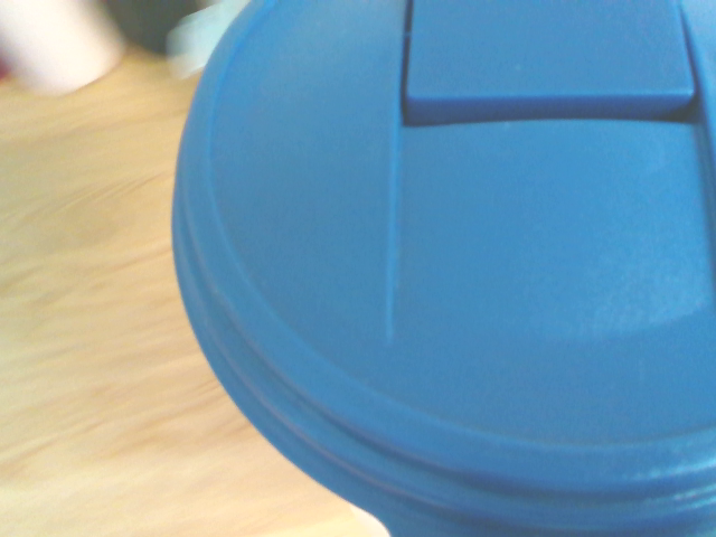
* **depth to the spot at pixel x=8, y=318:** 17 inches.
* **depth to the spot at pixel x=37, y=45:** 19 inches.
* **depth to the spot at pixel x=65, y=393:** 16 inches.
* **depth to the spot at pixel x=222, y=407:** 15 inches.
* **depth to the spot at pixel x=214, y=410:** 15 inches.
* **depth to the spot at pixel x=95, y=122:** 20 inches.
